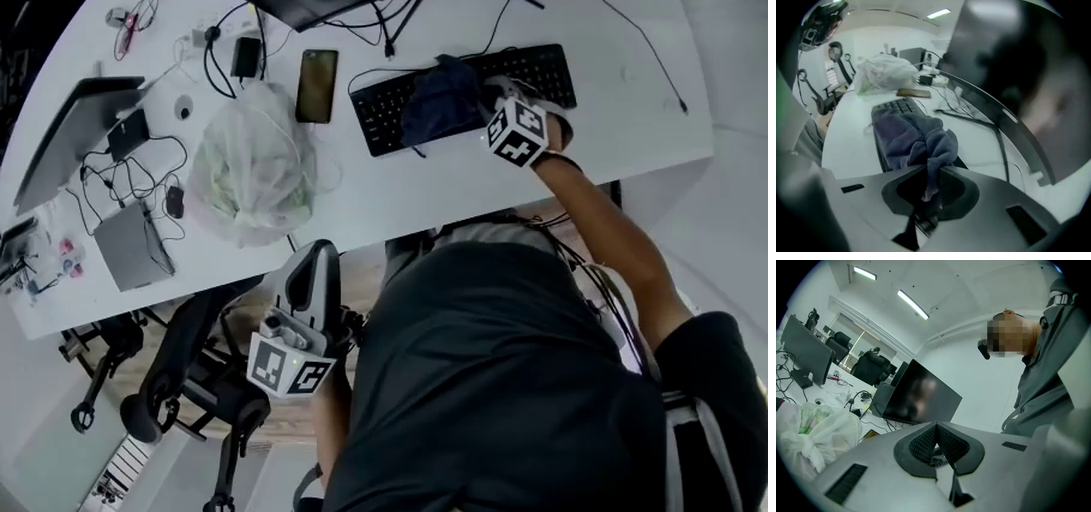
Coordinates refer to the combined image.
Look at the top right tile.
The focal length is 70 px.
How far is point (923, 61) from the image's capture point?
1.797 feet

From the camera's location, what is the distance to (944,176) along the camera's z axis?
0.079 metres

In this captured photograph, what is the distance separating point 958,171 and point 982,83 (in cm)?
22.6

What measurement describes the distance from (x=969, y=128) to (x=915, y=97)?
22.0 cm

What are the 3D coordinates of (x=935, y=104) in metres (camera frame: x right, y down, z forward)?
(0.008, -0.079, 0.255)

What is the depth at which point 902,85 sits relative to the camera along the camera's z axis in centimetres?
31.0

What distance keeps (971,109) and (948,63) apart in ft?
0.669

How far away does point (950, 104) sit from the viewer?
10.80 inches

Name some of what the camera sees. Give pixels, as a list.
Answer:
- cloth (909, 135)

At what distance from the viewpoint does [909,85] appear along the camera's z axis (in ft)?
1.068

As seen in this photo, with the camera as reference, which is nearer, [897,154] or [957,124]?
[897,154]

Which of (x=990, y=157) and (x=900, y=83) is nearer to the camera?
(x=990, y=157)

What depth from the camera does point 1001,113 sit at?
0.231 m

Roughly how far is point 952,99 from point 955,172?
0.966 ft

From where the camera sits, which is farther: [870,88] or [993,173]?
[870,88]

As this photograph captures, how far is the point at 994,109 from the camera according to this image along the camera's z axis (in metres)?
0.250

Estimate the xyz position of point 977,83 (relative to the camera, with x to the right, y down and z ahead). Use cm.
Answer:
(12.7, -12.4, 18.2)

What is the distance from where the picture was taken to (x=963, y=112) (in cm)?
25.4
